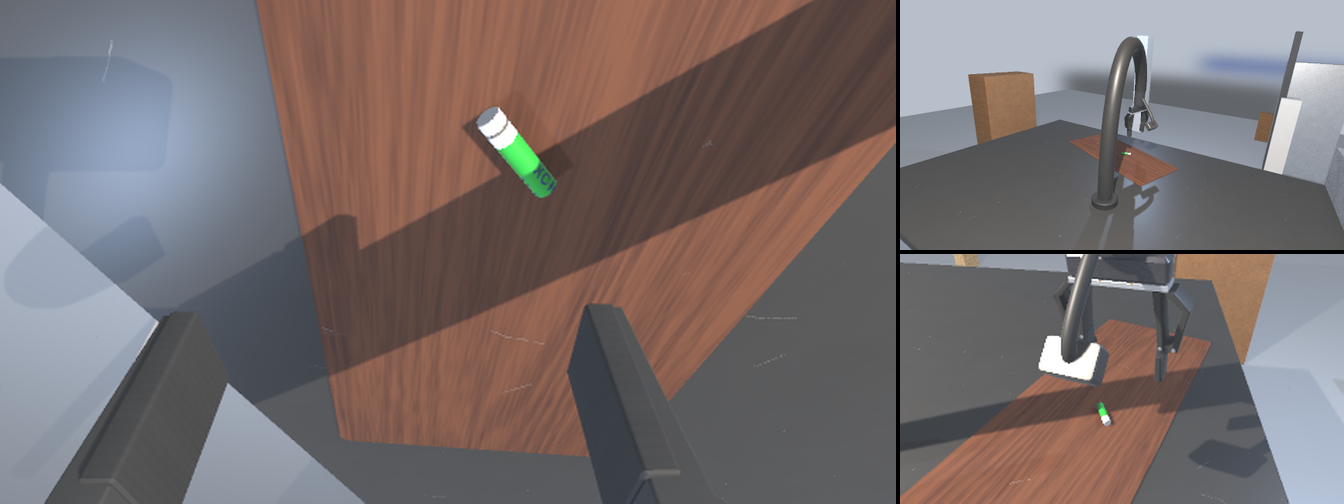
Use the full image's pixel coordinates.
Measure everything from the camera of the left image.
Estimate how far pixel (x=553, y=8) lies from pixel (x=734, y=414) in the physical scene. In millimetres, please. approx. 342 mm
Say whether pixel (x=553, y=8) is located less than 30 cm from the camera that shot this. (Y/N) Y
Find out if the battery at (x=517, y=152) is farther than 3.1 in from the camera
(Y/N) Y
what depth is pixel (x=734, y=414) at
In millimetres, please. approx. 367 mm
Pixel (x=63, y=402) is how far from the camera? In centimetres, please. approx. 208.7 cm
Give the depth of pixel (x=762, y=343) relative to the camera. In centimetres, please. approx. 29.8 cm
